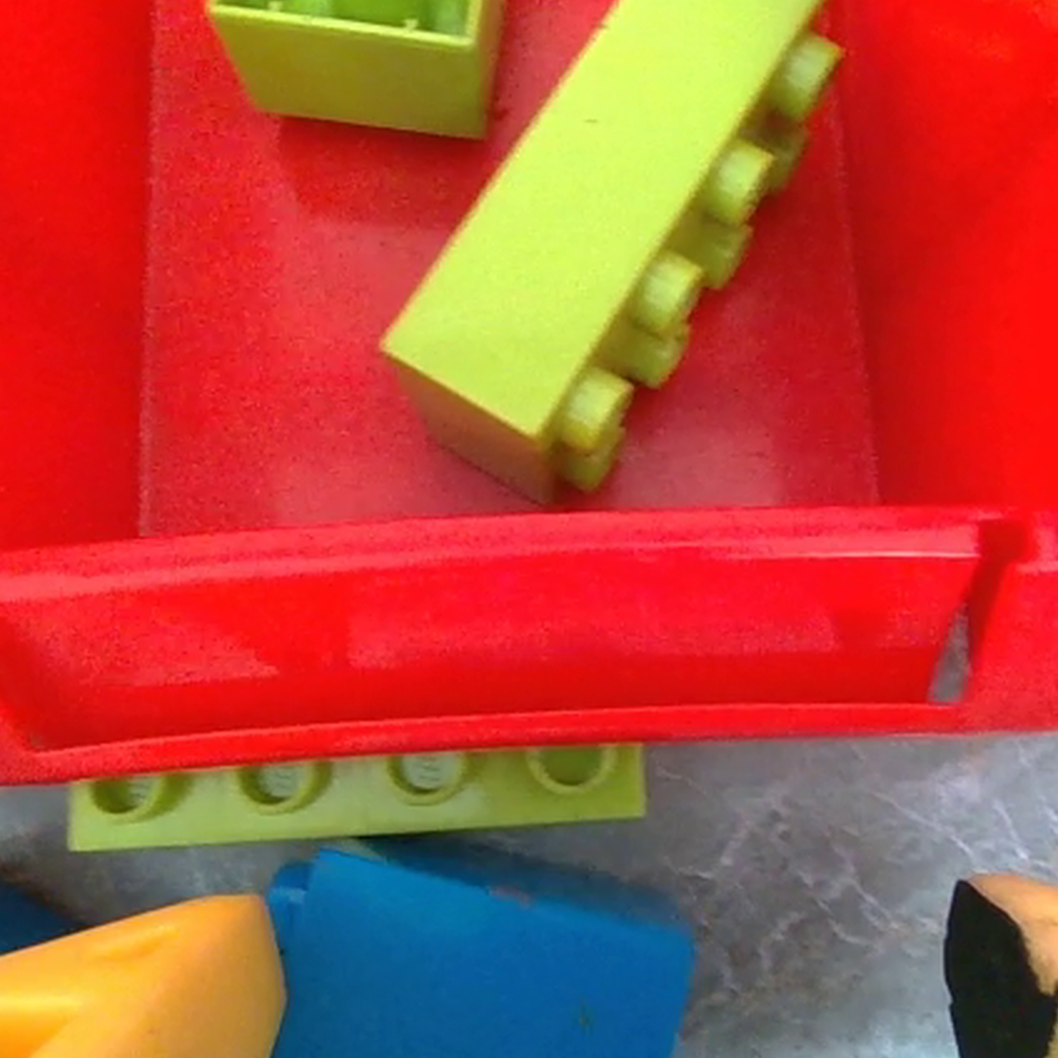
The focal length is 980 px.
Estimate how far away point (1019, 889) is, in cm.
8.6
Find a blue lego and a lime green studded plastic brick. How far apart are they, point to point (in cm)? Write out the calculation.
Blue lego: at (487, 1001), depth ≈ 9.4 cm
Lime green studded plastic brick: at (555, 303), depth ≈ 10.1 cm
Offset across the image ≈ 6.9 cm
Depth offset = 10.1 - 9.4 = 0.7 cm
Distance = sqrt(offset across the image^2 + depth offset^2) = sqrt(6.9^2 + 0.7^2) = 6.9 cm
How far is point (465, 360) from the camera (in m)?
0.10
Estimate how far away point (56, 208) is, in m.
0.11
